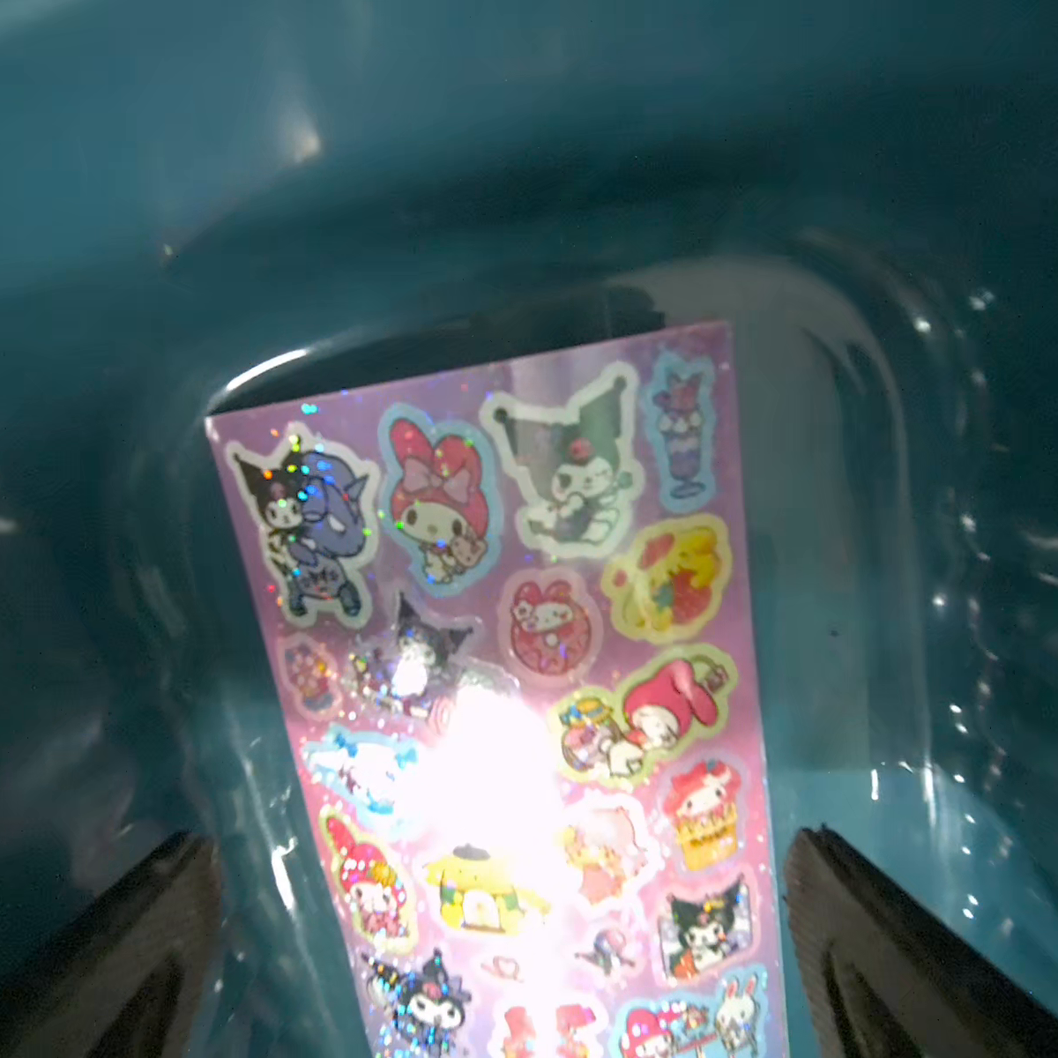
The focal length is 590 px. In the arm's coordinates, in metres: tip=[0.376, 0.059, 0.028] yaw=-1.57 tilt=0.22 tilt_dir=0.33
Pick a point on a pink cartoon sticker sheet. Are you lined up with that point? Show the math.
Pink cartoon sticker sheet: pixel (494, 733)
Going straight down, the gripper lands at: (501, 785)
Error right in the picture: about -0.001 m
Error up in the picture: about 0.010 m
Picture right, in the arm's axes = (cos(yaw), sin(yaw)) = (cos(-1.57), sin(-1.57)) = (0.001, -1.000)
Picture up, in the arm's axes = (-sin(yaw), cos(yaw)) = (1.000, 0.001)
Move = error right * picture right + error up * picture up = -0.001 * (0.001, -1.000) + 0.010 * (1.000, 0.001) = (0.010, 0.001) m
Target = tip + move = (0.376, 0.059) + (0.010, 0.001) = (0.386, 0.060) m
Length of the move = sqrt(0.010^2 + 0.001^2) = 0.010 m
Lined up (within 0.02 m)? 0.010 < 0.02, so yes
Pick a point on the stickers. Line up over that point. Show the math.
Stickers: pixel (480, 567)
Going straight down, the gripper lands at: (501, 785)
Error right in the picture: about -0.004 m
Error up in the picture: about 0.040 m
Picture right, in the arm's axes = (cos(yaw), sin(yaw)) = (cos(-1.57), sin(-1.57)) = (0.001, -1.000)
Picture up, in the arm's axes = (-sin(yaw), cos(yaw)) = (1.000, 0.001)
Move = error right * picture right + error up * picture up = -0.004 * (0.001, -1.000) + 0.040 * (1.000, 0.001) = (0.040, 0.004) m
Target = tip + move = (0.376, 0.059) + (0.040, 0.004) = (0.416, 0.063) m
Length of the move = sqrt(0.040^2 + 0.004^2) = 0.040 m
Lined up already (within 0.02 m)? 0.040 >= 0.02, so no
